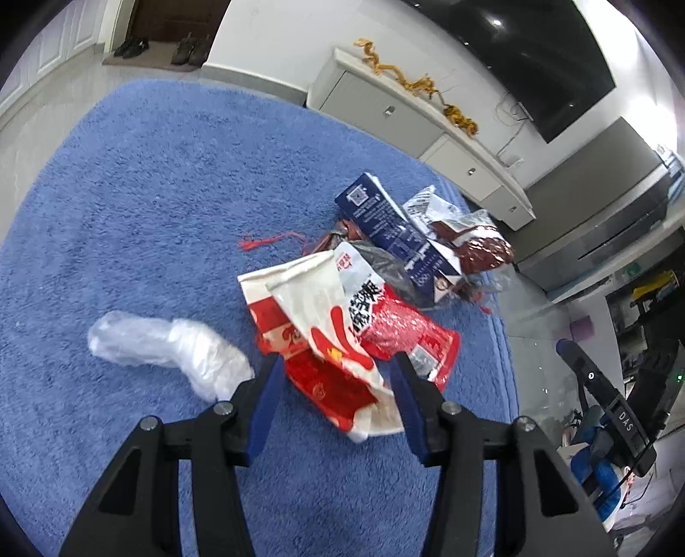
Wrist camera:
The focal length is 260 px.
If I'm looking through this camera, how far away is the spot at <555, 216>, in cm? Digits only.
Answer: 146.0
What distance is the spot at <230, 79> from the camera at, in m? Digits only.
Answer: 0.975
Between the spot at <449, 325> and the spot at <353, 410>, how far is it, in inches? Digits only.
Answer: 6.4
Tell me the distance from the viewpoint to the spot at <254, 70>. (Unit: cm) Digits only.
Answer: 95.8
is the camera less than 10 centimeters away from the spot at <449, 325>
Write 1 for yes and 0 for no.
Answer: 0
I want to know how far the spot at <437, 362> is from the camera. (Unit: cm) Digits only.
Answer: 21.0
